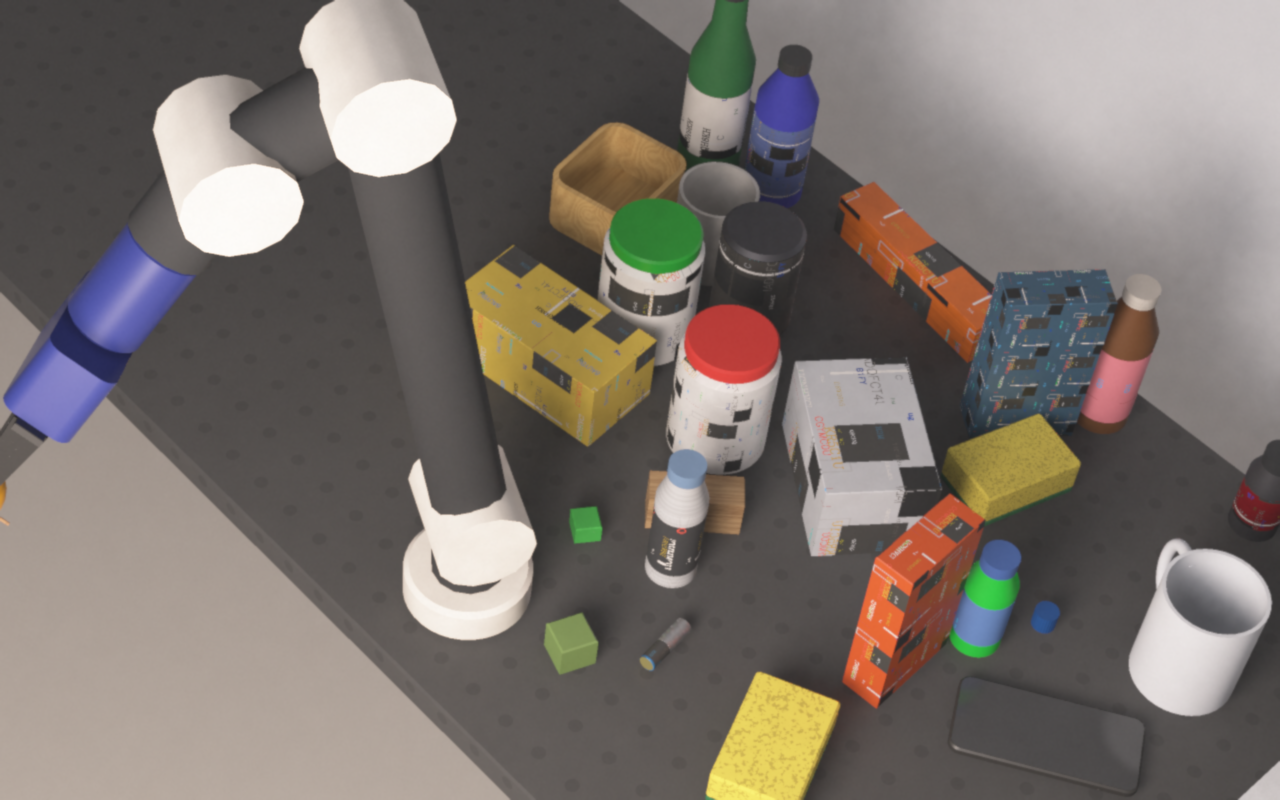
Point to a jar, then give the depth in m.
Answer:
(724, 387), 1.963 m

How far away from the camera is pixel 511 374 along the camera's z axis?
207.0 centimetres

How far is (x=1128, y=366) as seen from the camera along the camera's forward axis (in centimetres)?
205.4

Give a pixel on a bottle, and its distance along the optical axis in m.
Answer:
[678,521], 1.901 m

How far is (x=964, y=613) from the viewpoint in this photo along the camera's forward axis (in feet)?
6.30

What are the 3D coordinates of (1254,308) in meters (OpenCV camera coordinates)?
(0.598, -0.089, 2.357)

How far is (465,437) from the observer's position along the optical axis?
1.75 meters

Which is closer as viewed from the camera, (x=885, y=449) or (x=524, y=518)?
(x=524, y=518)

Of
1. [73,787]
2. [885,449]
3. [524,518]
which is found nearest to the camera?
[524,518]

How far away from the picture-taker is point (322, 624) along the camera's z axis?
3006mm

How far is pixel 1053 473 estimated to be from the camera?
6.677 ft

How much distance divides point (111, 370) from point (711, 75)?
774 mm

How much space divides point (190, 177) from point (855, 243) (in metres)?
0.88

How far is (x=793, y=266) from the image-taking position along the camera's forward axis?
209.2cm

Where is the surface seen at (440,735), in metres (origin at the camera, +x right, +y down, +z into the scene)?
(-0.240, 0.404, 2.915)

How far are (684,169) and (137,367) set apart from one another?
1.721ft

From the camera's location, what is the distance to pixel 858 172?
2.71m

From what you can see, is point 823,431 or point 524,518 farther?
point 823,431

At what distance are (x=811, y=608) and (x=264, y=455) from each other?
0.47 metres
